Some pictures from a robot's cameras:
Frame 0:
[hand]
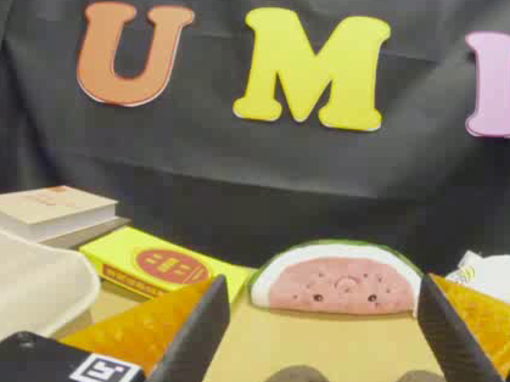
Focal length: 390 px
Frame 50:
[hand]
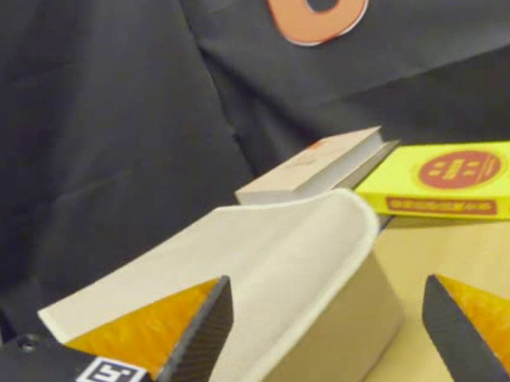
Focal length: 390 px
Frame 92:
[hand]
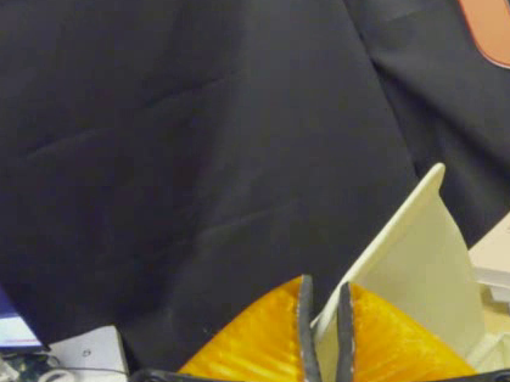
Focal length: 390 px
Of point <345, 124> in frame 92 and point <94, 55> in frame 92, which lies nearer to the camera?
point <94, 55> in frame 92
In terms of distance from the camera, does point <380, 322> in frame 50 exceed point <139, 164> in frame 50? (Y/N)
N
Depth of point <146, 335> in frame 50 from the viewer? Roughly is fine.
4 inches
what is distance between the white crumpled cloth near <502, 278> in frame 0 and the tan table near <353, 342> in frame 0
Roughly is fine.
11 inches
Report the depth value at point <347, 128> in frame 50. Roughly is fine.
38 inches
